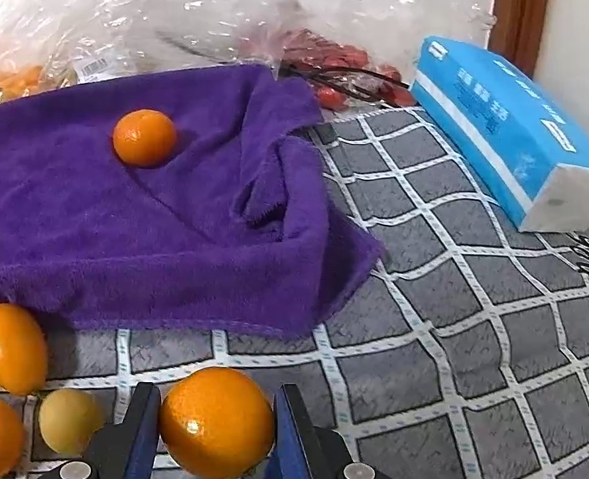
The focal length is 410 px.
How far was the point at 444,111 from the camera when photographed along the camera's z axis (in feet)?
0.904

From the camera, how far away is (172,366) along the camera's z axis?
0.500 feet

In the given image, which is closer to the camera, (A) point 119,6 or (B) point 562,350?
(B) point 562,350

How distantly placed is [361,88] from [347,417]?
26.9cm

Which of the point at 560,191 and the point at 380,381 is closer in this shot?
the point at 380,381

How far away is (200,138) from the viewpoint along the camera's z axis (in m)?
0.265

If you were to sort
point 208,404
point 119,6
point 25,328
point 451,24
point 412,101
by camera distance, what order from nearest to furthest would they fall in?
point 208,404 → point 25,328 → point 119,6 → point 412,101 → point 451,24

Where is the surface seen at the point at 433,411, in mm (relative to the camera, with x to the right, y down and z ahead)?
(54, 61, 137)

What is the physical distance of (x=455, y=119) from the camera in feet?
0.869

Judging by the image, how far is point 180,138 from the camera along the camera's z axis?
0.270 m

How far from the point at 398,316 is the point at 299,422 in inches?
3.68

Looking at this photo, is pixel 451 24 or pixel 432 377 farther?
pixel 451 24

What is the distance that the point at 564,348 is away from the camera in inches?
6.44

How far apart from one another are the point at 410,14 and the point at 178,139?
277mm

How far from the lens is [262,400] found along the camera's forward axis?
10.9 cm

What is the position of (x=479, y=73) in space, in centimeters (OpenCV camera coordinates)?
(12.8, -11.3, 24.1)

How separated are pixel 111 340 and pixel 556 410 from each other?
0.650ft

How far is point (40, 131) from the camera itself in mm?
279

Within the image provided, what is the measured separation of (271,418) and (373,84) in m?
0.303

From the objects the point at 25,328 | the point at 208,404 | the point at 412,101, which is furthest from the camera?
the point at 412,101

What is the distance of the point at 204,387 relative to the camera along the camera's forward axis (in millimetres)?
105

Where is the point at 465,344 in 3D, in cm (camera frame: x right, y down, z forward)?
(7.4, 4.1, 15.9)

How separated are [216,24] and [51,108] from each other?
0.150 m
